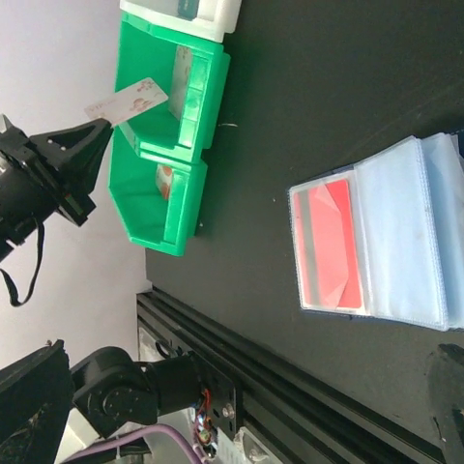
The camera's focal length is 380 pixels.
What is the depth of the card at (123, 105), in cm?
42.3
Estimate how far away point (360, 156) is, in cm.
24.8
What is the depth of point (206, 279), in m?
0.47
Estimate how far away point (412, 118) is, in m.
0.21
